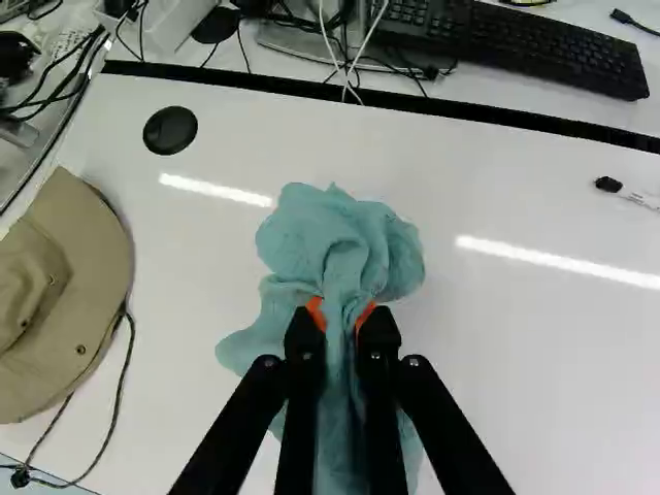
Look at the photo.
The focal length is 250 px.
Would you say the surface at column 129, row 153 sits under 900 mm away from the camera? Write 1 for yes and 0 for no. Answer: 1
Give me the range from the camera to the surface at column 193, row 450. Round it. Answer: approx. 11 in
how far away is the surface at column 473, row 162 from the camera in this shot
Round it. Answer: approx. 14 in
